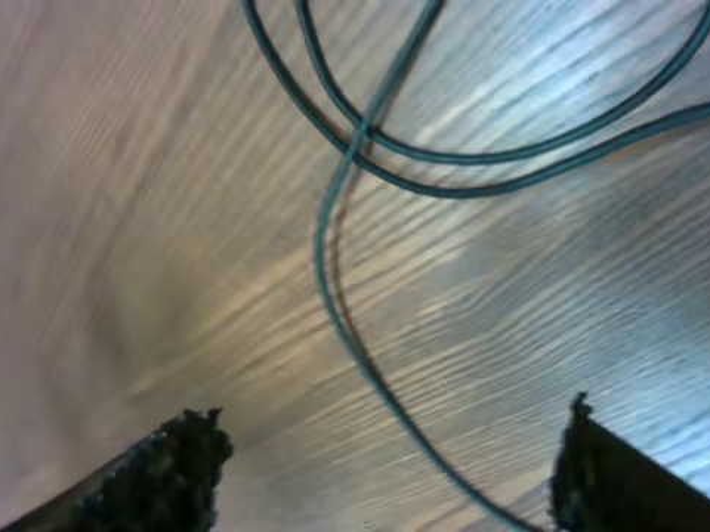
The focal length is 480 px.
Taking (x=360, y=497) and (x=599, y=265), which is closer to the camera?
(x=599, y=265)

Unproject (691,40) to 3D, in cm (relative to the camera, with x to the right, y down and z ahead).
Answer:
(11.8, -7.9, 15.7)

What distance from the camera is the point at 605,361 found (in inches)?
7.90

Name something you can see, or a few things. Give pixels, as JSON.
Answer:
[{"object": "thin black looping charger cable", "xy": [355, 141]}]

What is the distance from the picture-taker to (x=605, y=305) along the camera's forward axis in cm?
19.5

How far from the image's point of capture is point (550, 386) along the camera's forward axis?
215mm

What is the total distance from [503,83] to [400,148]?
52 millimetres

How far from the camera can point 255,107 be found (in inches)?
9.87

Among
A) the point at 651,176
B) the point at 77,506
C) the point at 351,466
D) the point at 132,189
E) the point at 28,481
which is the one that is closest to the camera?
the point at 77,506

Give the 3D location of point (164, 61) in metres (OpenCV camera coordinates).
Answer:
(-0.103, -0.112, 0.271)

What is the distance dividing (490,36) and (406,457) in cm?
21.5

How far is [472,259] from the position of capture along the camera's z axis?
0.713ft

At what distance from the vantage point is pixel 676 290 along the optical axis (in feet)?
0.593

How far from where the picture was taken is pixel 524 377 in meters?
0.220

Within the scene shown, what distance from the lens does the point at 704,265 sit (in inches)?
6.84

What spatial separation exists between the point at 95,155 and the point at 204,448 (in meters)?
0.284

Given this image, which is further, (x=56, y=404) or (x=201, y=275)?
(x=56, y=404)

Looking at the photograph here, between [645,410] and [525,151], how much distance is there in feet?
0.405
